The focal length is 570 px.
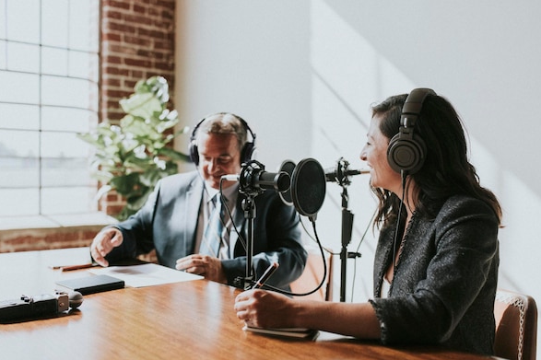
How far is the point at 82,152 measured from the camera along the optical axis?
14.2ft

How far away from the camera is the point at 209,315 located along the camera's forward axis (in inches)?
57.4

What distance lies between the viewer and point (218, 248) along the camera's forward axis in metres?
2.25

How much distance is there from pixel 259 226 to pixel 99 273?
24.1 inches

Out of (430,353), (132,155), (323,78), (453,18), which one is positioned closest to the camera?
(430,353)

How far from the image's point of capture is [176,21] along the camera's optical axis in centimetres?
465

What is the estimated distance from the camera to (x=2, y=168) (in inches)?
157

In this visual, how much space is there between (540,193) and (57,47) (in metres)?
3.44

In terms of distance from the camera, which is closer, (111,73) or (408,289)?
(408,289)

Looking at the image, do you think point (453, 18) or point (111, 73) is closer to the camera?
point (453, 18)

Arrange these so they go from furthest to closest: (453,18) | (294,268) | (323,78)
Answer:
(323,78) > (453,18) > (294,268)

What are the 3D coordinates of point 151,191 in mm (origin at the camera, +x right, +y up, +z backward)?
(-805, -75, -3839)

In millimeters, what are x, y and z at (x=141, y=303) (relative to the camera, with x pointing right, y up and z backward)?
(-358, -343, -1570)

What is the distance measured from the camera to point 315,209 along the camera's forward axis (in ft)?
4.98

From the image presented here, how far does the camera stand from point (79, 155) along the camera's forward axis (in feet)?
14.2

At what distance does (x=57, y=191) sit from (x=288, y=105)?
1936 millimetres

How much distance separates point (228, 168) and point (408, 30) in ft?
3.95

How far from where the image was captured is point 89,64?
14.3ft

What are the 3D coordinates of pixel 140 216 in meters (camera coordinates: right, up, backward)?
(-0.55, -0.16, -2.41)

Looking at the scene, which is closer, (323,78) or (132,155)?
(323,78)

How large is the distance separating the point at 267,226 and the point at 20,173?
102 inches

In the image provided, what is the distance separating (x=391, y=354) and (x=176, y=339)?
0.46 meters

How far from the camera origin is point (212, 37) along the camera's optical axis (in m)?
4.19
